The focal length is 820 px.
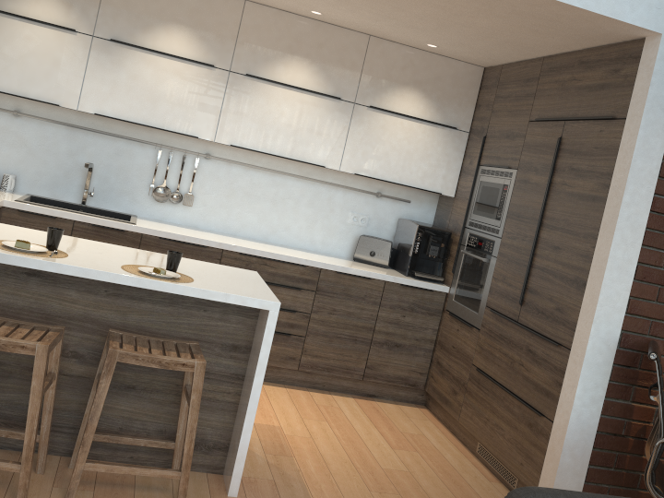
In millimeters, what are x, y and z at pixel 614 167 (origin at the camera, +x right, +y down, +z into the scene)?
(1362, -392, 3861)

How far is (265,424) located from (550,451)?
5.07 feet

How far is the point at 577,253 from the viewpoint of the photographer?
4.04 m

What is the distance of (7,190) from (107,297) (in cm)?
221

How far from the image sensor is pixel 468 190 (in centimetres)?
555

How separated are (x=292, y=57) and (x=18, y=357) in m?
2.77

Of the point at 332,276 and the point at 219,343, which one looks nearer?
the point at 219,343

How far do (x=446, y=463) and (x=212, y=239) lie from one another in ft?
6.53

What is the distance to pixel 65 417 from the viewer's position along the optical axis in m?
3.56

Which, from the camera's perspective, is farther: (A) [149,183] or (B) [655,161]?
(A) [149,183]

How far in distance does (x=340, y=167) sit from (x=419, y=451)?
6.47 feet

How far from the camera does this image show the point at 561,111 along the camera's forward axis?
448 centimetres

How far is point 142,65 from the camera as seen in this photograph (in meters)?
5.20

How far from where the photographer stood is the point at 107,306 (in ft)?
11.6

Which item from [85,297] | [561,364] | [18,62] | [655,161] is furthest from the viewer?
[18,62]

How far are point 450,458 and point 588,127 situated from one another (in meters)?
2.00

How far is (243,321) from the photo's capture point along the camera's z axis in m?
3.67

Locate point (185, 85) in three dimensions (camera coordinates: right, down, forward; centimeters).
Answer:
(-94, -105, 527)

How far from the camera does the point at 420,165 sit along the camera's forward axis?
5686mm

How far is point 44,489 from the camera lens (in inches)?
128

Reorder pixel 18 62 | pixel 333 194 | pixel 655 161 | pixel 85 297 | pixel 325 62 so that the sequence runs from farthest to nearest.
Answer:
1. pixel 333 194
2. pixel 325 62
3. pixel 18 62
4. pixel 655 161
5. pixel 85 297

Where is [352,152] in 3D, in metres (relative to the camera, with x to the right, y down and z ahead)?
(0.14, -0.66, 5.57)

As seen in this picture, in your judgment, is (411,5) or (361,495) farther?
(411,5)
